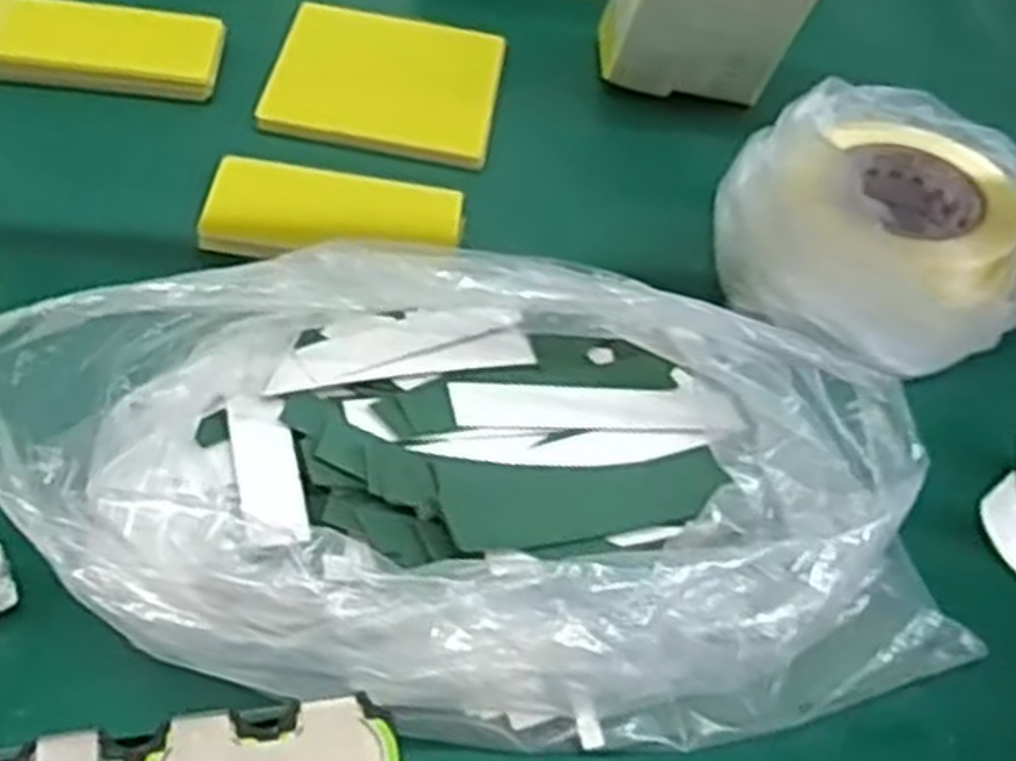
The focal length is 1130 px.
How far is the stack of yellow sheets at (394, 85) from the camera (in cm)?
74.3
